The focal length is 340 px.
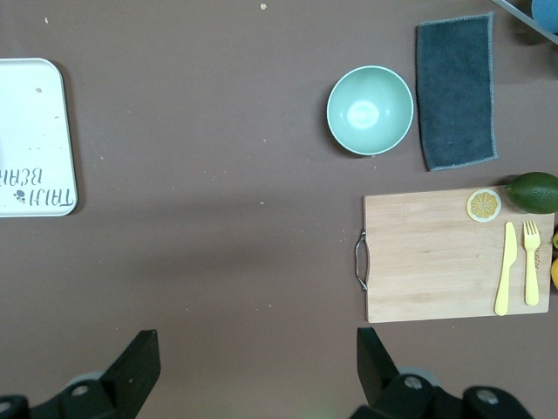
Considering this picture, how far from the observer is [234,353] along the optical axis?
64.9 centimetres

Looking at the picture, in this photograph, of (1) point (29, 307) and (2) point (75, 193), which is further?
(1) point (29, 307)

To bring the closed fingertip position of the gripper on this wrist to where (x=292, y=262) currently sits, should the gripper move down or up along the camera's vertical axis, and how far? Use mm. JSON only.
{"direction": "down", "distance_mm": 34}

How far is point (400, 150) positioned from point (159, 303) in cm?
52.0

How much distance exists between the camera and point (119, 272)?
0.62m

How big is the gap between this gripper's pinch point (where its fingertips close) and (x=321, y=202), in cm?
44.6

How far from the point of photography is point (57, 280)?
0.63 meters

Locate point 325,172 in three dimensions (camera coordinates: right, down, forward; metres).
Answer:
(0.078, -0.067, 0.587)

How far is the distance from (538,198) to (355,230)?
28.6 cm

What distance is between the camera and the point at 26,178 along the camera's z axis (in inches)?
23.47

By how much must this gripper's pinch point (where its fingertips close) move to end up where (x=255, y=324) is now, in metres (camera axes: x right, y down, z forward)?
(-0.037, 0.155, 0.474)

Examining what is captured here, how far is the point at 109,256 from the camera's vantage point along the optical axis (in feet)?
2.03

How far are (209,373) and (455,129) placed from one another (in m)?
0.64

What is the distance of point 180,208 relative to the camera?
602mm

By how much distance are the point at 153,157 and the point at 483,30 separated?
1.928 feet

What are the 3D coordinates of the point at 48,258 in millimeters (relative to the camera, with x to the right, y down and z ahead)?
(-433, 89, 622)

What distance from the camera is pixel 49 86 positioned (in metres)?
0.57

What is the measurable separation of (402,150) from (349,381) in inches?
17.63

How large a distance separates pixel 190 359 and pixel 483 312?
22.02 inches

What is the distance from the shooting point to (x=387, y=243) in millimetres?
598

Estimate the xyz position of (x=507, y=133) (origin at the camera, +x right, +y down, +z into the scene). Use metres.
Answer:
(0.388, -0.133, 0.572)

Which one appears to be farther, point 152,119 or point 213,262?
point 213,262

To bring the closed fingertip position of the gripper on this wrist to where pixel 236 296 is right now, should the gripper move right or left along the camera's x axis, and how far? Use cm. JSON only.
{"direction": "left", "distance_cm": 7.2}

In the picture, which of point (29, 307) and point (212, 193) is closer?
point (212, 193)

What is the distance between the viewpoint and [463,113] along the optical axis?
22.21 inches
